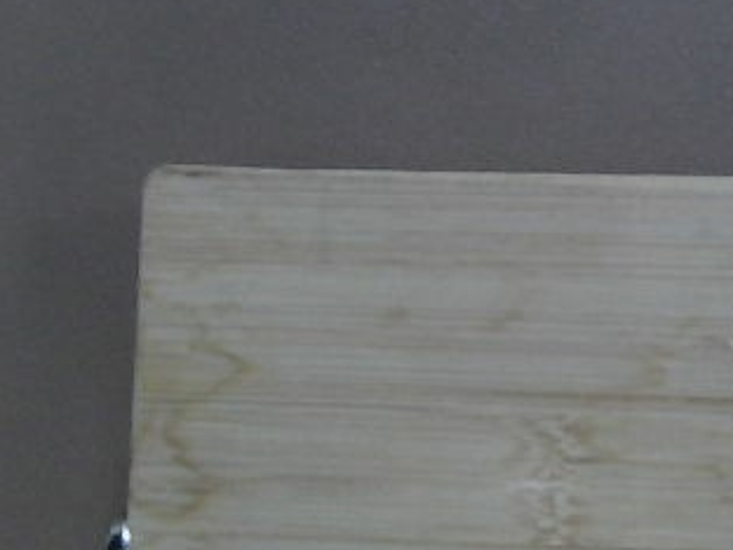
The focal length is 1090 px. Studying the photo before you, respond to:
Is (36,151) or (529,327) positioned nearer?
(529,327)

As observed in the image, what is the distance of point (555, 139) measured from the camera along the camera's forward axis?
0.673 feet

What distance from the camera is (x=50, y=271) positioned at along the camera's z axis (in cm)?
21.7

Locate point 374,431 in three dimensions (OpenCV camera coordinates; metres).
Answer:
(0.001, 0.027, 0.184)

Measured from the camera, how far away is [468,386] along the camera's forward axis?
183mm

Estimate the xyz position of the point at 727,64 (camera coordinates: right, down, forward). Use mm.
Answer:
(68, -40, 202)

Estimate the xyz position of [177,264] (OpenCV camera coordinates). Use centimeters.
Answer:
(-3.3, -0.2, 19.3)

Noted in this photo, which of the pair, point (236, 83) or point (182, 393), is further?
point (236, 83)

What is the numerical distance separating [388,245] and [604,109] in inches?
2.04

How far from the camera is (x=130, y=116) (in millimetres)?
218

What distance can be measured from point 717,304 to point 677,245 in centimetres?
1.2

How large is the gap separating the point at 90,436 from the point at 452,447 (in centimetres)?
7.3

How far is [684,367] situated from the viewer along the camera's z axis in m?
0.178

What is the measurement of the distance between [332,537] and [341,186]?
6.0 cm

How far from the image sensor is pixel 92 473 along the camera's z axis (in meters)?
0.211

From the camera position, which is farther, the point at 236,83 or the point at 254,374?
the point at 236,83

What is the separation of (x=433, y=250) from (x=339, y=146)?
36 mm

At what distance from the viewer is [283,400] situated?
0.615 feet

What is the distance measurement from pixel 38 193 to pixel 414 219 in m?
0.079

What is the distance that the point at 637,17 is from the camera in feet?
0.675

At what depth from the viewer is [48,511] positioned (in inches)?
8.33
